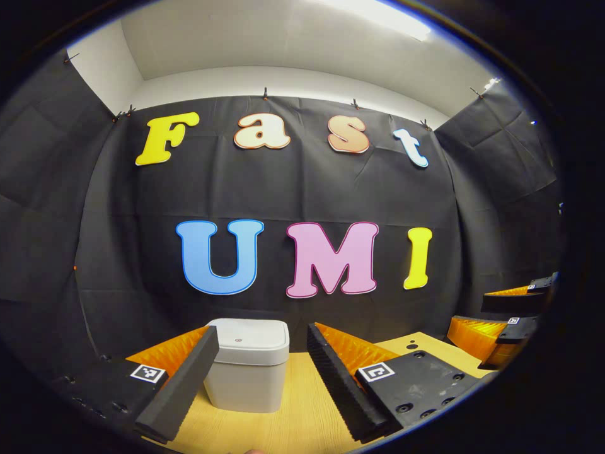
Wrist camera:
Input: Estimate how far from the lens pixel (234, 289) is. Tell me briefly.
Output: Looking through the camera, pixel (234, 289) is about 67.3 centimeters away.
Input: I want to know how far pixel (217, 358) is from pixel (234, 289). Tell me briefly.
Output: Pixel (217, 358) and pixel (234, 289) are 39.5 centimeters apart.
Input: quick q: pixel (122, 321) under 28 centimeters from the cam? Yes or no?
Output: No.
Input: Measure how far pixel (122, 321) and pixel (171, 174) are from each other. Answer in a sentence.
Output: The real-world distance between pixel (122, 321) and pixel (171, 174) is approximately 77.5 centimeters.
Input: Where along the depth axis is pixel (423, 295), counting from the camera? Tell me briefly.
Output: The scene depth at pixel (423, 295) is 78.7 centimeters.
